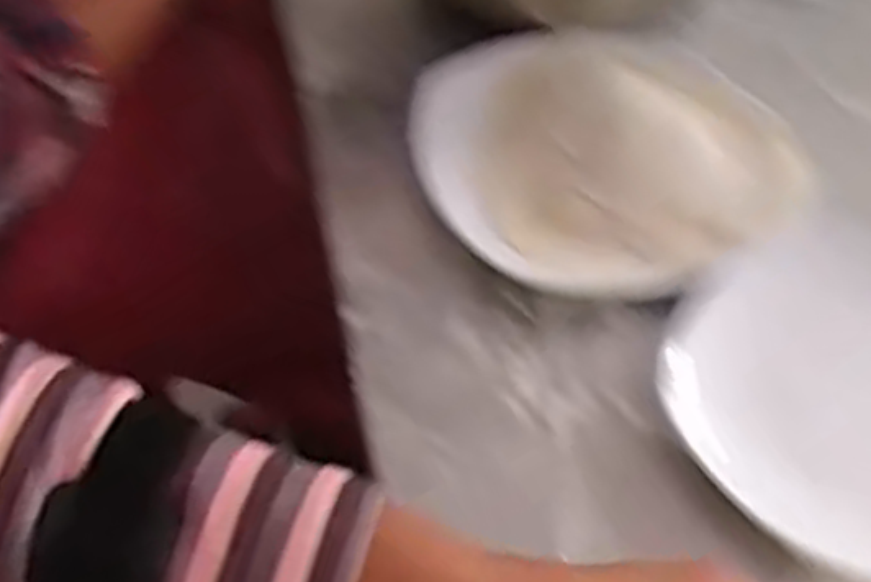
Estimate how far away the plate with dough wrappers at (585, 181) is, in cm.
60.6
